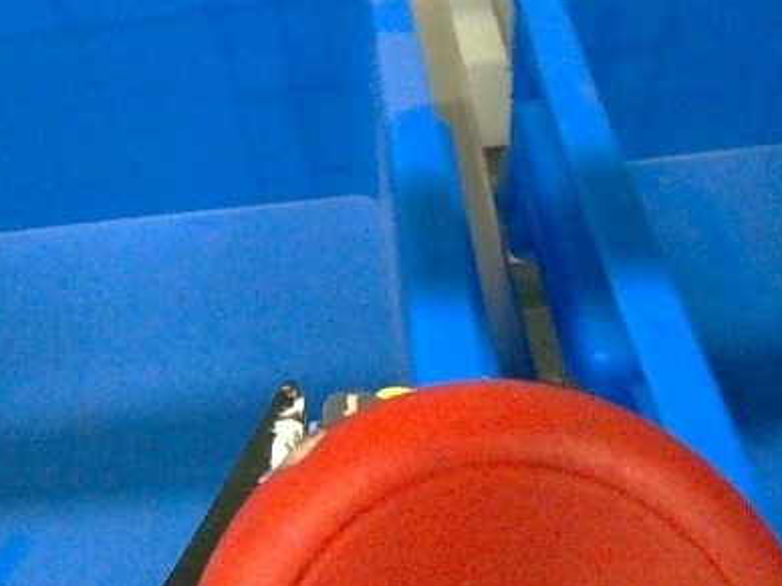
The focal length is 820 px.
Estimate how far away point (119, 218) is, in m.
0.442
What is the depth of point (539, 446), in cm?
7.1
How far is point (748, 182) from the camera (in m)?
0.418
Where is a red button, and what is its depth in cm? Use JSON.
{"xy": [498, 574], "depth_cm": 6.4}
